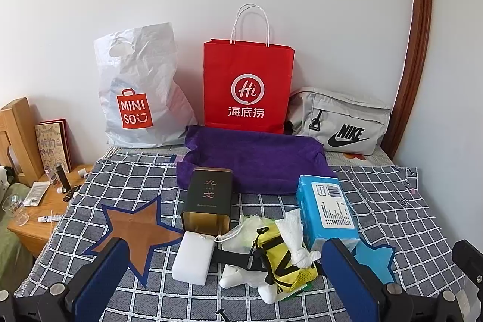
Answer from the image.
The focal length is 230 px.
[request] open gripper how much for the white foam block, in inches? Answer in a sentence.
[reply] Side to side, the width of the white foam block is about 2.0 inches.
